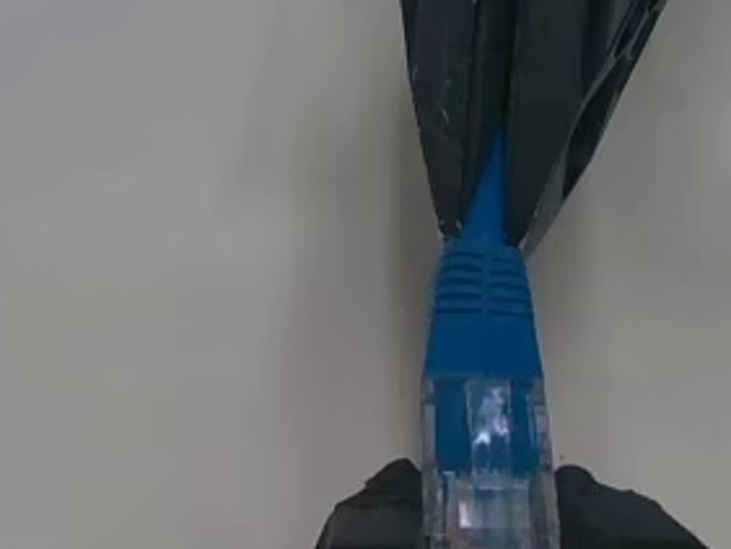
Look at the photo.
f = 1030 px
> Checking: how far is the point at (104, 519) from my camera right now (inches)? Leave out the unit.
6.2
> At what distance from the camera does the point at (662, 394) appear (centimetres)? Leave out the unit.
15.9
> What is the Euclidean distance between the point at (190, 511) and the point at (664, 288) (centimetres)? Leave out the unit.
8.8
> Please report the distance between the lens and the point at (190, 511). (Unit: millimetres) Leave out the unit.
157
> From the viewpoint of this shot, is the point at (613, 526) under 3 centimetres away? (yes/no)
No
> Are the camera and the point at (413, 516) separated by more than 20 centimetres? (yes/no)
No
